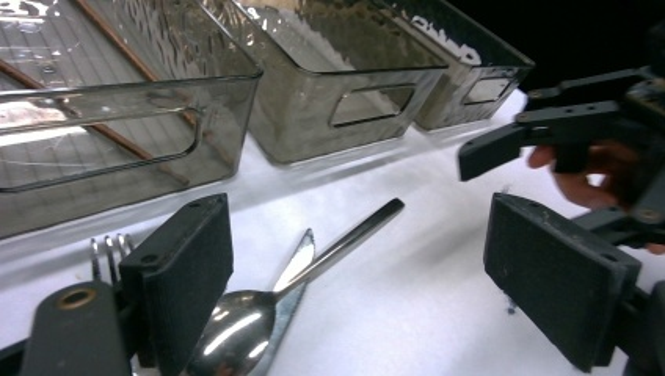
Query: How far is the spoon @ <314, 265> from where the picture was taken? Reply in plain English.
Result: Somewhere near 197 millimetres.
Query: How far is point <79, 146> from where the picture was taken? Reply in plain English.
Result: Somewhere near 196 millimetres.
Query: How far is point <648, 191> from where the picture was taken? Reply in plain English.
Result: Somewhere near 147 millimetres.
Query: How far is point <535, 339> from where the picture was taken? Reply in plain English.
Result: Somewhere near 216 millimetres.
